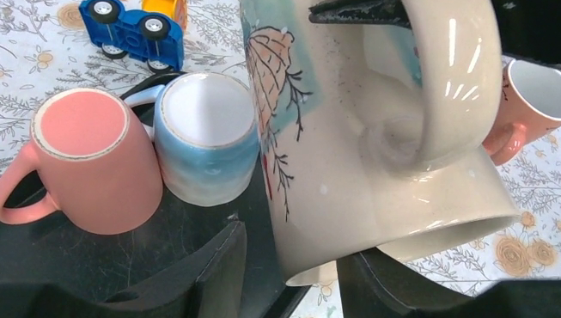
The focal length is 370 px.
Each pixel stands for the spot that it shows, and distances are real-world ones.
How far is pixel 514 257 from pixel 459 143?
37.4cm

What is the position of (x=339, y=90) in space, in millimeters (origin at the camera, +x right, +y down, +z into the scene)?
(19, -22, 119)

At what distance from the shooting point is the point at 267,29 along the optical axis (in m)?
0.15

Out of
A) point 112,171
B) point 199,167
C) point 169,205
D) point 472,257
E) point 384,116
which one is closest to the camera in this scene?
point 384,116

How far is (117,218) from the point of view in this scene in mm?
287

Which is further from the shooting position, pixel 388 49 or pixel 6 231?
pixel 6 231

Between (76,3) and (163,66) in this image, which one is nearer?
(163,66)

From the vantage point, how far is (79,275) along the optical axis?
0.29 m

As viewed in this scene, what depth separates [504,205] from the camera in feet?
0.35

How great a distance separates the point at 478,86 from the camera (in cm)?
7.6

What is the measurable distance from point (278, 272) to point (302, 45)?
0.761 feet

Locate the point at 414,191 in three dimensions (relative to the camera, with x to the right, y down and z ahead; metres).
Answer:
(0.037, 0.009, 0.101)

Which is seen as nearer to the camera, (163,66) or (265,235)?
(265,235)

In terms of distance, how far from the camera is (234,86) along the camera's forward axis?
0.29 meters

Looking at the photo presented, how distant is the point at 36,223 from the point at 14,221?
2.5 centimetres

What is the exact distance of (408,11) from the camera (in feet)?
0.27

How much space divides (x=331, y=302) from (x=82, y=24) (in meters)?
0.39

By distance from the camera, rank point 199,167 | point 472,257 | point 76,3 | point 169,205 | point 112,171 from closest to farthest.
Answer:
1. point 112,171
2. point 199,167
3. point 169,205
4. point 472,257
5. point 76,3

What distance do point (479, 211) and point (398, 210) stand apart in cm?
2.4

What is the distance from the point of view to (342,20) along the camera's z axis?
10.7 cm

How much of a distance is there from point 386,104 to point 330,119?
0.059ft

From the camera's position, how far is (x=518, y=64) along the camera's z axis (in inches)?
14.85

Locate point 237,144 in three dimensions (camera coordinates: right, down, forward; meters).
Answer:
(-0.031, -0.010, 0.272)
